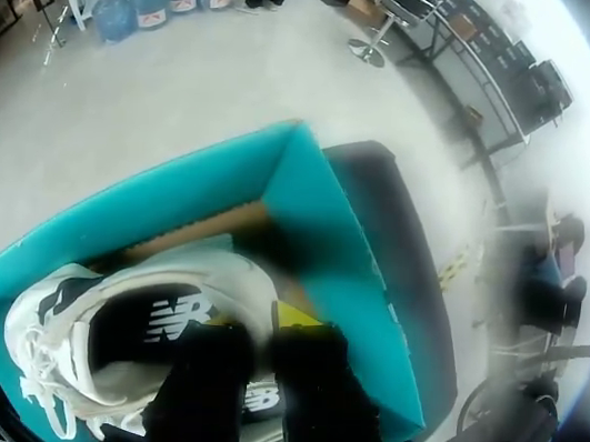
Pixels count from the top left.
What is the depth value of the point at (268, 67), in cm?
Roughly 128.5 cm.
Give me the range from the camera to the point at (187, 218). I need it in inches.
It's roughly 8.5 in from the lens.
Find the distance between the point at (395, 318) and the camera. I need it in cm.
Around 13.7 cm.
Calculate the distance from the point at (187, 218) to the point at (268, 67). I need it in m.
Estimated: 1.461 m.
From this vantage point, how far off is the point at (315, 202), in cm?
The point at (315, 202) sits about 17.1 cm away.
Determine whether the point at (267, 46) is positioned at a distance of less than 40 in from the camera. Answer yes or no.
No.
